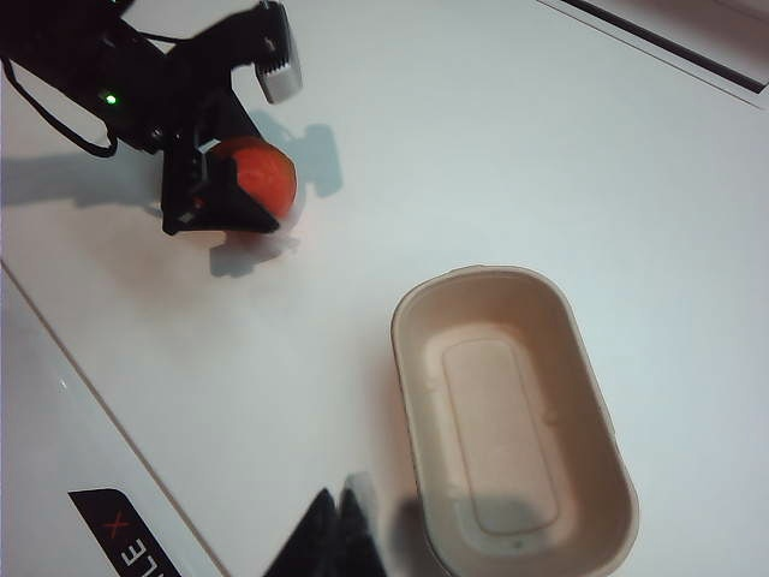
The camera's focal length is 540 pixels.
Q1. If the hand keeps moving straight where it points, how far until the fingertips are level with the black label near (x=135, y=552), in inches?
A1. The black label near (x=135, y=552) is 5.5 inches ahead.

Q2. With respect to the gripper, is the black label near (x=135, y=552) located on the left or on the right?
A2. That's left.

